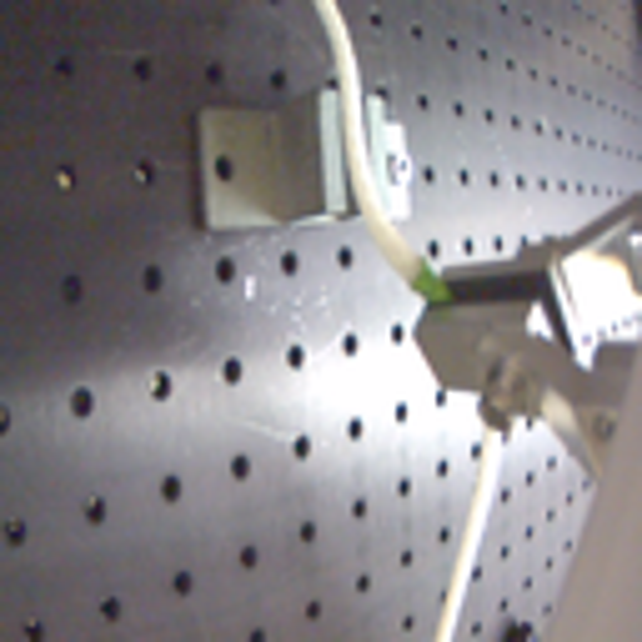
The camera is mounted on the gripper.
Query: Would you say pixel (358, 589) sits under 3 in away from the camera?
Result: Nope
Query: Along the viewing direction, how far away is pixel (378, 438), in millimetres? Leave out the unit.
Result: 212
